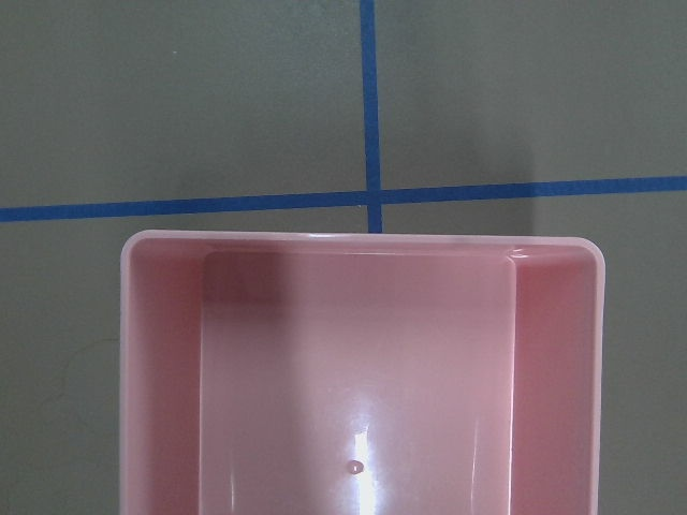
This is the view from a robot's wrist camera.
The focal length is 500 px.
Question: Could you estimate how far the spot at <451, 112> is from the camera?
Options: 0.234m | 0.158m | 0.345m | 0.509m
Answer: 0.345m

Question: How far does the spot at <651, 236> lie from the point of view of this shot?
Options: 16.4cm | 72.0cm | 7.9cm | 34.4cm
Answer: 34.4cm

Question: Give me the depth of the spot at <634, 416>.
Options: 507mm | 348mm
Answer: 348mm

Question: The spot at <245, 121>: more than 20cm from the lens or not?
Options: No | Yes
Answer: Yes

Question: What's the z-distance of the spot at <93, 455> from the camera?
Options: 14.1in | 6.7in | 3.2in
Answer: 14.1in

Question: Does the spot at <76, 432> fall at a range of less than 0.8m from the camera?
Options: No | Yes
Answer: Yes

